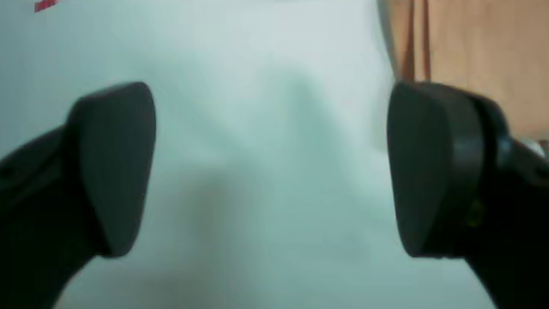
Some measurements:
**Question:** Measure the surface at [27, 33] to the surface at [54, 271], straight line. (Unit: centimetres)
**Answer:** 28.7 centimetres

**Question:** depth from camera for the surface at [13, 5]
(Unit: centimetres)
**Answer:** 31.1 centimetres

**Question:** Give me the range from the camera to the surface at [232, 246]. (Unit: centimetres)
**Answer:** 22.0 centimetres

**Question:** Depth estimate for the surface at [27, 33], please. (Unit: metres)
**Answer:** 0.301 metres

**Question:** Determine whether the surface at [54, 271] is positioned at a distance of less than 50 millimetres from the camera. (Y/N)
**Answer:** N

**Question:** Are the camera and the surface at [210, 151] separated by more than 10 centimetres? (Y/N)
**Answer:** Y

